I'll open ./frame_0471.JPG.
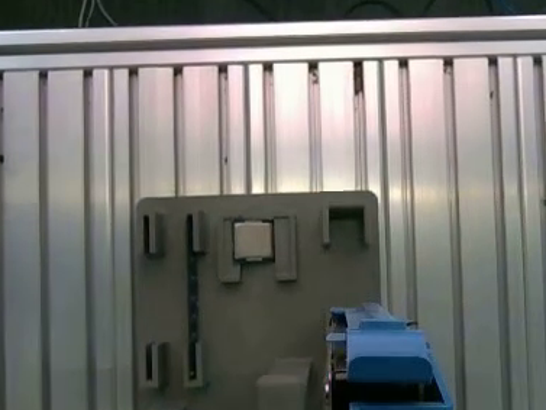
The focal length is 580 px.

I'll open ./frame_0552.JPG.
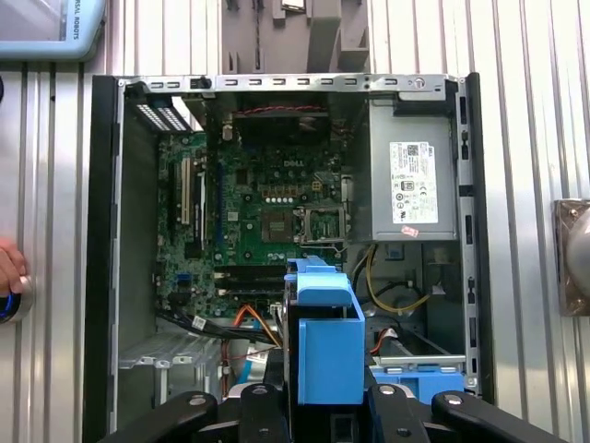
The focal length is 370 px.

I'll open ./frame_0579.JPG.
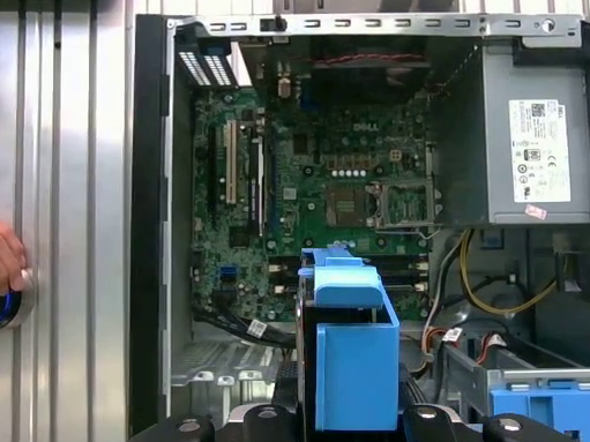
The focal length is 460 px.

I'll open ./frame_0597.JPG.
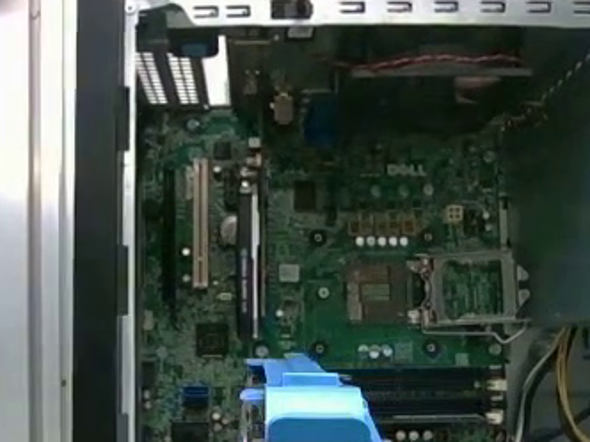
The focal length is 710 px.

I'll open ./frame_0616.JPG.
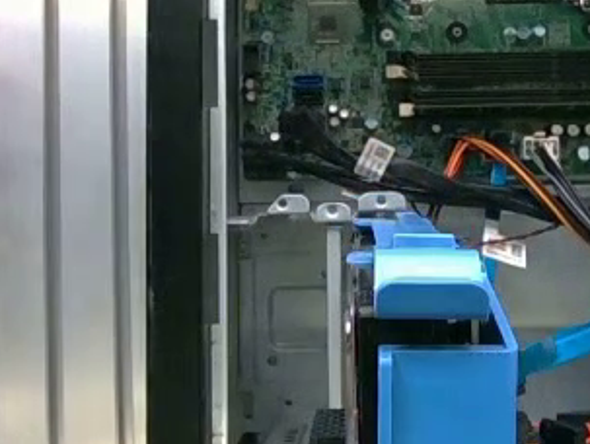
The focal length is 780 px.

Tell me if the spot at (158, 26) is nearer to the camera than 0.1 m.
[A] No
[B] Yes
A
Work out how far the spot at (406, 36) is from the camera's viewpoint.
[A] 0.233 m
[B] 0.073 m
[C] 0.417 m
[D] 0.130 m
C
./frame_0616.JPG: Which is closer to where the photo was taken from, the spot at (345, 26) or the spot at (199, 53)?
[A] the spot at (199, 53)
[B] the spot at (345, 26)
A
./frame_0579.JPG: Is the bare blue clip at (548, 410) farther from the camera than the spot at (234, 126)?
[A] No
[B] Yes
A
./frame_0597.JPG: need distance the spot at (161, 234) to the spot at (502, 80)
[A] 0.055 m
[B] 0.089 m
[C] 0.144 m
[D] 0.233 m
D
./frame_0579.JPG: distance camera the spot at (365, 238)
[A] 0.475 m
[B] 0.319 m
A
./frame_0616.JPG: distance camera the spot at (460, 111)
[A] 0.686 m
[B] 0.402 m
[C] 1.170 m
B
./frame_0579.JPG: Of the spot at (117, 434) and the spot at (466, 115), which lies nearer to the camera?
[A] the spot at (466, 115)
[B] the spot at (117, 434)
A
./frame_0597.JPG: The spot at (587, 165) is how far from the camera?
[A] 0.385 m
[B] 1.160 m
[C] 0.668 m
A
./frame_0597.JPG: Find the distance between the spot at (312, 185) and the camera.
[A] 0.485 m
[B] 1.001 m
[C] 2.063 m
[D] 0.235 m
A
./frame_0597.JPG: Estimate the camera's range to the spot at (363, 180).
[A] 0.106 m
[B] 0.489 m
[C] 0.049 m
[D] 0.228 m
B
